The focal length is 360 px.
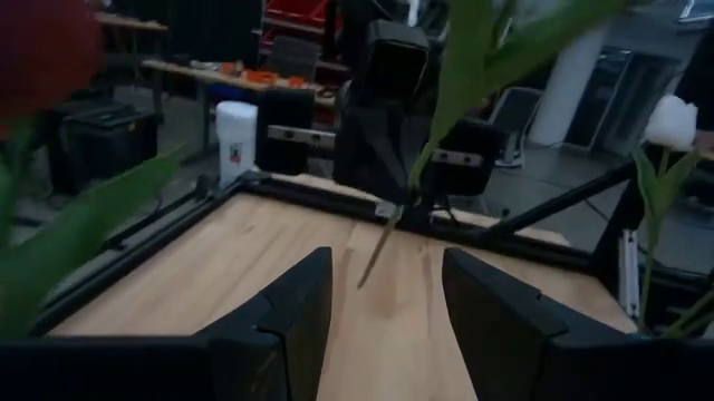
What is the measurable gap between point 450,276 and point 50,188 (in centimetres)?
293.2

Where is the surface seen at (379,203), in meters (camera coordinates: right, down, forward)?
(0.045, -0.001, 0.789)

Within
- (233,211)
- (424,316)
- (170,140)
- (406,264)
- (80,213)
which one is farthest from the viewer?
(170,140)

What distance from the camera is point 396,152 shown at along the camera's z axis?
24.3cm

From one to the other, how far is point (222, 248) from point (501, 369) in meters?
0.539

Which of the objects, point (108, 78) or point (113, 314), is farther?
point (108, 78)

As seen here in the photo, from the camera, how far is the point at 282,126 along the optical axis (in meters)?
0.261

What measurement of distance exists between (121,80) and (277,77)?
5.879 feet

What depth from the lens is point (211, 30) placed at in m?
3.697

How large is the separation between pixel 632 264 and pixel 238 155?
8.221 feet

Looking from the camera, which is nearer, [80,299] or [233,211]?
[80,299]

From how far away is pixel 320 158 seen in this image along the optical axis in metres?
0.278

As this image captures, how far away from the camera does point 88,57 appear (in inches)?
2.65

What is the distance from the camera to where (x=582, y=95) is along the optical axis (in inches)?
205.26

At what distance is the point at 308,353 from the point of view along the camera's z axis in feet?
0.244

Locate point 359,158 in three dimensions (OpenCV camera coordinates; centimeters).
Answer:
(0.0, -3.1, 25.1)

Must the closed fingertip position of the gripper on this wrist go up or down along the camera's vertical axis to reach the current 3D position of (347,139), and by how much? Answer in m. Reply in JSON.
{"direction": "up", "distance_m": 0.064}

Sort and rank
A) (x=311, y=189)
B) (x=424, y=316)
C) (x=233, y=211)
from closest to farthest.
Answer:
(x=424, y=316) < (x=233, y=211) < (x=311, y=189)

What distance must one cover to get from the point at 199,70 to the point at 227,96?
0.312m

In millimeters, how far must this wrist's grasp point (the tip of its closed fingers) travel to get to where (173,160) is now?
80

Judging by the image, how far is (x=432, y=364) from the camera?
1.376 ft

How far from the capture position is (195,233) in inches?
22.84

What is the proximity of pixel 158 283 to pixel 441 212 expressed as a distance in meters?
0.562

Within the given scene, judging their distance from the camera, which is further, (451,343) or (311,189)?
(311,189)

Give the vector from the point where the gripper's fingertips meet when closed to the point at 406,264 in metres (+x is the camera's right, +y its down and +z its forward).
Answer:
(0.070, 0.084, 0.504)

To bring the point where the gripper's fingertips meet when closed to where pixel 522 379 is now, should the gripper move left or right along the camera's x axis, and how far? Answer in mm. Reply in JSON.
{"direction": "right", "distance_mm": 20}

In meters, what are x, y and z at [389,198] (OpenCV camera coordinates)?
(0.019, -0.003, 0.219)
